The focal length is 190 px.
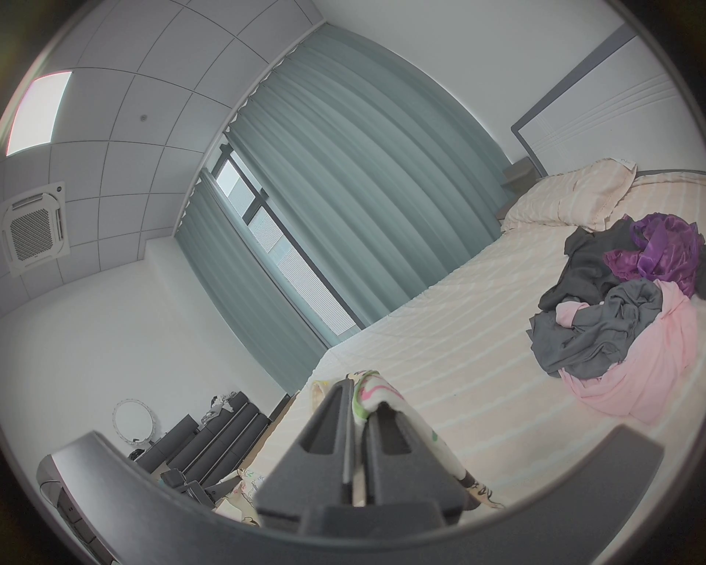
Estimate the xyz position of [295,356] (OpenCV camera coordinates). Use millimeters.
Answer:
(-644, 838, 2050)

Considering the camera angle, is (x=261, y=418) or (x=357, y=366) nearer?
(x=357, y=366)

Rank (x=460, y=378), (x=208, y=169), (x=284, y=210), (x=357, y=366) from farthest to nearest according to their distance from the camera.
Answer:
1. (x=208, y=169)
2. (x=284, y=210)
3. (x=357, y=366)
4. (x=460, y=378)

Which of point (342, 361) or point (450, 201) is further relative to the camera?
point (450, 201)

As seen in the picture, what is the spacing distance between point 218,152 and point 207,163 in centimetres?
18.7

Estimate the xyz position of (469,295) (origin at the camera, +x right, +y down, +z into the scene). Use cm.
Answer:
(47.8, 5.0, 70.0)

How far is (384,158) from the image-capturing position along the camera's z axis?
1.24 m

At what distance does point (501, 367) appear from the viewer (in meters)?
0.34

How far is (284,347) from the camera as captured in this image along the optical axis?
6.753 ft

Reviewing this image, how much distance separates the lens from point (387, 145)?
1.20m

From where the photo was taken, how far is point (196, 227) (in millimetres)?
1991

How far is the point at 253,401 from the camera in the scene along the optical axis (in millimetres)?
1961

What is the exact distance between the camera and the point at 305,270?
1.81 m

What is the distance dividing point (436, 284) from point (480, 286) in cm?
38.2

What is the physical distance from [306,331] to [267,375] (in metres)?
1.09

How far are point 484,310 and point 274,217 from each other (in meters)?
1.82

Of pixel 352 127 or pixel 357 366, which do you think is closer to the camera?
pixel 357 366

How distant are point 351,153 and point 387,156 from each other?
27.8 cm

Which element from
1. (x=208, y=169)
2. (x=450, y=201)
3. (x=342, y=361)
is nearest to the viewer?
(x=342, y=361)

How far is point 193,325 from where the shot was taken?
1.92 m

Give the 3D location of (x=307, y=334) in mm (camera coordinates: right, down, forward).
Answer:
(-456, 528, 1886)

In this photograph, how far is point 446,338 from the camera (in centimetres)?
59.4

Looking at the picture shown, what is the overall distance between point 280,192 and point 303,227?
0.39m
